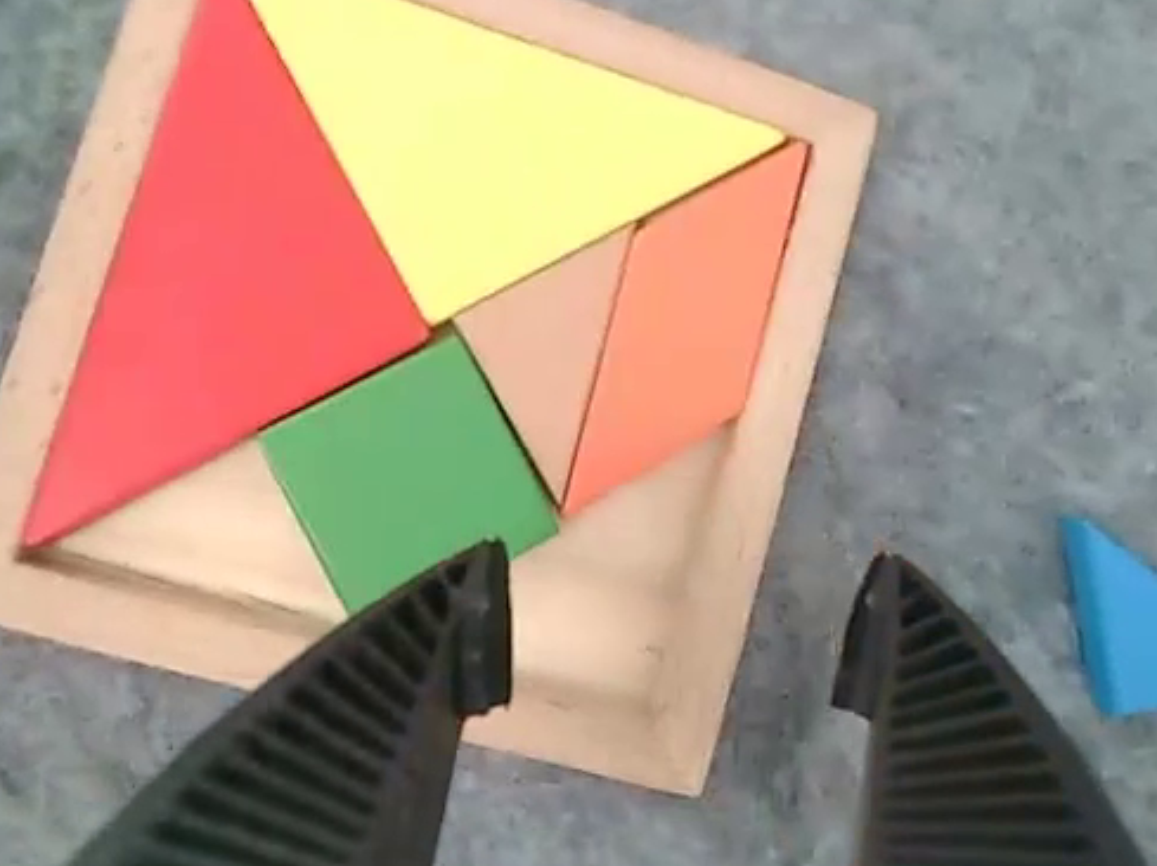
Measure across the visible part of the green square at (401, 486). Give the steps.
Physical span ≈ 3.7 cm
Opposite edges: (307, 540), (509, 426)
Apparent span = √((509 - 307)² + (540 - 426)²) = 232 px
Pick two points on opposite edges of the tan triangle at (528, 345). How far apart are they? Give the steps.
Physical span ≈ 2.4 cm
Opposite edges: (458, 328), (596, 363)
Apparent span = √((596 - 458)² + (363 - 328)²) = 142 px
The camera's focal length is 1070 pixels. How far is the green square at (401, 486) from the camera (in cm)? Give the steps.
Distance from the camera = focal length · physical span / apparent span = 1070 · 3.7 / 232 = 17.1 cm
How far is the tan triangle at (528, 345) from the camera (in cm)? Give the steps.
Distance from the camera = focal length · physical span / apparent span = 1070 · 2.4 / 142 = 18.1 cm
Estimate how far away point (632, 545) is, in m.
0.184
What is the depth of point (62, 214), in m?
0.176
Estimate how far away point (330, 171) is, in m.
0.179
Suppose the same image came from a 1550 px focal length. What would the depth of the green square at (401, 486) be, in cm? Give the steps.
Distance from the camera = focal length · physical span / apparent span = 1550 · 3.7 / 232 = 24.7 cm
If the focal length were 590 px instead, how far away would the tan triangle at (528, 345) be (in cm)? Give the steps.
Distance from the camera = focal length · physical span / apparent span = 590 · 2.4 / 142 = 10.0 cm
